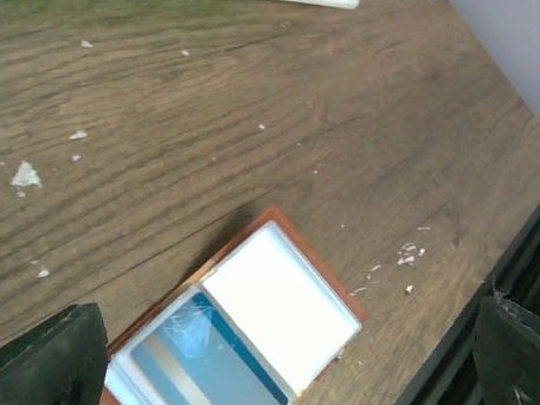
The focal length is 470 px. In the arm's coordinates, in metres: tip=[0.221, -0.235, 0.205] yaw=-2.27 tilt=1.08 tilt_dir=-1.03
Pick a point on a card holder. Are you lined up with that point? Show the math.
Card holder: pixel (255, 325)
Where the gripper would land, going straight down: (96, 401)
Error right in the image ≈ 0.084 m
Error up in the image ≈ 0.045 m
Image right, in the arm's axes = (cos(yaw), sin(yaw)) = (cos(-2.27), sin(-2.27)) = (-0.644, -0.765)
Image up, in the arm's axes = (-sin(yaw), cos(yaw)) = (0.765, -0.644)
Move = error right · image right + error up · image up = 0.084 · (-0.644, -0.765) + 0.045 · (0.765, -0.644) = (-0.020, -0.093) m
Target = tip + move = (0.221, -0.235) + (-0.020, -0.093) = (0.201, -0.328) m
Distance to move = √((-0.020)² + (-0.093)²) = 0.095 m
Lined up (within 0.02 m)? 0.095 ≥ 0.02, so no
